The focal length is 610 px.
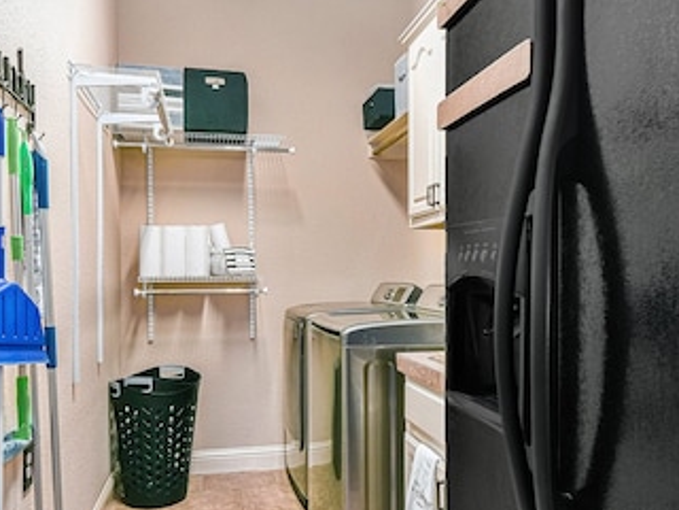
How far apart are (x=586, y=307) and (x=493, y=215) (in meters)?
0.30

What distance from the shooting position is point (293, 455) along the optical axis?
3.31 m

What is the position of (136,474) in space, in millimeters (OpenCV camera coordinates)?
(-981, 1061, 2990)

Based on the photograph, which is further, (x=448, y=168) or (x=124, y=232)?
(x=124, y=232)

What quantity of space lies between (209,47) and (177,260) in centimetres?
129

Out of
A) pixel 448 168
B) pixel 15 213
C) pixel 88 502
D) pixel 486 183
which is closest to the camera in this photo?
pixel 486 183

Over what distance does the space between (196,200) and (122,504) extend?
5.43 feet

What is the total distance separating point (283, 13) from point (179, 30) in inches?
24.6

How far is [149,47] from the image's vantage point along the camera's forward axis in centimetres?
353

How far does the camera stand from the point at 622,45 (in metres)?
0.67

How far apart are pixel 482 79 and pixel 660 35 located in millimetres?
398

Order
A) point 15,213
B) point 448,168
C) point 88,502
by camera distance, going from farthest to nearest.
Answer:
1. point 88,502
2. point 15,213
3. point 448,168

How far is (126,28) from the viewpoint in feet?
11.5

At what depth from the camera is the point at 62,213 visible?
219 centimetres

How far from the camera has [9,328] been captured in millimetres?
1291

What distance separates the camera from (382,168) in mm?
3833

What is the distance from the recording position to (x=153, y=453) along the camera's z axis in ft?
9.80

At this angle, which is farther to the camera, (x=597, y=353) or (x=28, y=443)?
(x=28, y=443)

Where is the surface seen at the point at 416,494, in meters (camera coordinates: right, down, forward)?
(0.23, 0.69, 1.79)

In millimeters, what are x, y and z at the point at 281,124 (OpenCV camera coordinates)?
(-352, -788, 3690)

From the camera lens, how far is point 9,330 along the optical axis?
129 centimetres

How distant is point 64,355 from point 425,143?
154cm

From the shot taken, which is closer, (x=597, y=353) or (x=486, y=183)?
(x=597, y=353)
